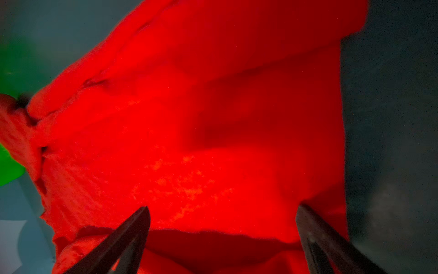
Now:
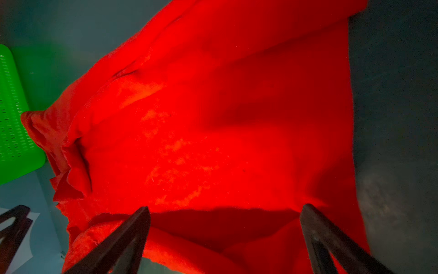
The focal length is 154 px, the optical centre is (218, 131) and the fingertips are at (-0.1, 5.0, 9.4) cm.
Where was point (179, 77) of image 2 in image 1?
[152, 93]
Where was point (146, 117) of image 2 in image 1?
[122, 132]
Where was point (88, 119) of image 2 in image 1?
[58, 129]
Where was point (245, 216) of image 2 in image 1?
[232, 240]
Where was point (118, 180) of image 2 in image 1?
[99, 196]
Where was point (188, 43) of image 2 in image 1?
[156, 54]
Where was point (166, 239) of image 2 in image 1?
[152, 259]
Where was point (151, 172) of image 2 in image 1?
[133, 190]
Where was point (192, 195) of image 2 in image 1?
[176, 216]
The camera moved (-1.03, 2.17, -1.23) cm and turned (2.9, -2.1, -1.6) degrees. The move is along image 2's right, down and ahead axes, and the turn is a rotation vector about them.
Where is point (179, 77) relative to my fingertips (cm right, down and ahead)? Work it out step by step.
Same point in image 1: (152, 93)
Lens distortion: small
With the camera's turn undone = (152, 93) rotated by (-2.9, 2.1, 1.6) degrees = (160, 100)
Shift in y = 100 - 77 = 23 px
Pixels from centre = 100 - 131 = -31 px
Depth = (focal length × move down - pixels from centre × move ahead) / shift = (154 × 2.17 - (-31) × (-1.23)) / 23 = (334.18 - 38.13) / 23 = 296.05 / 23 = 12.9 cm
Right of the camera ≈ -3.3 cm
Down from the camera ≈ -4.3 cm
From the fingertips = (right, down, depth) - fingertips = (-3.3, -4.3, 12.9) - (-0.1, 5.0, 9.4) = (-3.2, -9.3, 3.5) cm
Between the fingers? no
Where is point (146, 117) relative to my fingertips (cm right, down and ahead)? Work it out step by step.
Same point in image 1: (122, 132)
Lens distortion: small
With the camera's turn undone = (122, 132) rotated by (-2.9, 2.1, 1.6) degrees = (129, 137)
Shift in y = 137 - 117 = 20 px
Pixels from centre = 137 - 131 = 6 px
Depth = (focal length × move down - pixels from centre × move ahead) / shift = (154 × 2.17 - 6 × (-1.23)) / 20 = (334.18 - (-7.38)) / 20 = 341.56 / 20 = 17.1 cm
Right of the camera = (x - centre x) × depth / focal length = (146 - 218) × 17.1 / 154 = -8.0 cm
Down from the camera = (y - centre y) × depth / focal length = (117 - 131) × 17.1 / 154 = -1.6 cm
From the fingertips = (right, down, depth) - fingertips = (-8.0, -1.6, 17.1) - (-0.1, 5.0, 9.4) = (-7.9, -6.6, 7.7) cm
Between the fingers? no
